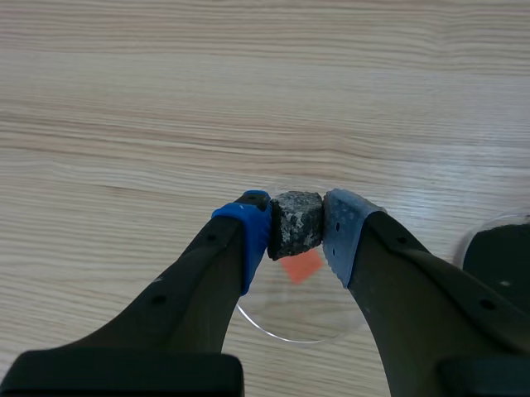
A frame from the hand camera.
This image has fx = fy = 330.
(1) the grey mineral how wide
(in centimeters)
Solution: 2.3 cm
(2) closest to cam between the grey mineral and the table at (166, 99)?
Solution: the grey mineral
